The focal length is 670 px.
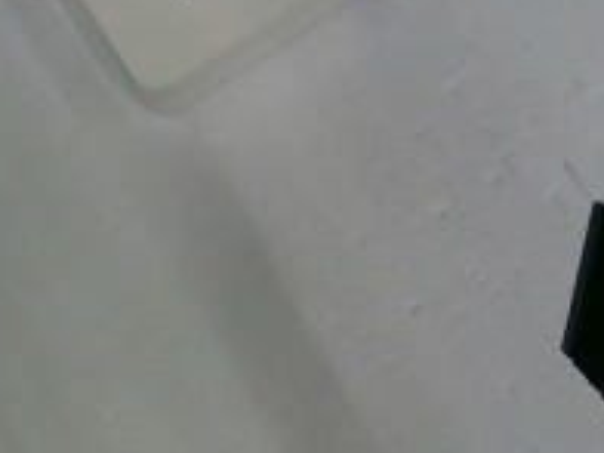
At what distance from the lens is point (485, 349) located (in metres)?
0.234

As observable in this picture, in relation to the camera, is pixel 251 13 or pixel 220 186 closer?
pixel 251 13

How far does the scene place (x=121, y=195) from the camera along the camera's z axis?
0.225m

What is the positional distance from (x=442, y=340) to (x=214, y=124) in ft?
0.345

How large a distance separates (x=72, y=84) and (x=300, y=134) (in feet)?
0.269

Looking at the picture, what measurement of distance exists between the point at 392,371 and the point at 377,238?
4.4 cm

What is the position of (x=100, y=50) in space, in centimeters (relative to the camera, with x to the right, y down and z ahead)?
(-7.1, -6.2, 22.9)

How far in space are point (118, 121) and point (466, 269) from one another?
12.8cm

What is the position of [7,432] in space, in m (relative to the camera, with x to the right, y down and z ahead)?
(-0.100, 0.071, 0.215)

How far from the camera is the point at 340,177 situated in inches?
9.20

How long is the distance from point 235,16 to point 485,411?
15.0cm

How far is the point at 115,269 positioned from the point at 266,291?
0.171ft

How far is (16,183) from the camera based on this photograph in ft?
0.729

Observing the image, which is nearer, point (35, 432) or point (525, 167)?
point (35, 432)

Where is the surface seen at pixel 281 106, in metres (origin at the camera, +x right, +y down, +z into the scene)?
(-0.008, -0.041, 0.234)

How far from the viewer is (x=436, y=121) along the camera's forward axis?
23.8 centimetres

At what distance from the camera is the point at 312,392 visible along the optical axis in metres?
0.227

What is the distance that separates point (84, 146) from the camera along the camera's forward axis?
0.740 ft

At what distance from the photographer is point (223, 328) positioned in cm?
22.5

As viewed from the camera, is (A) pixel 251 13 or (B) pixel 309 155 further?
(B) pixel 309 155

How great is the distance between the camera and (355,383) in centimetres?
22.9
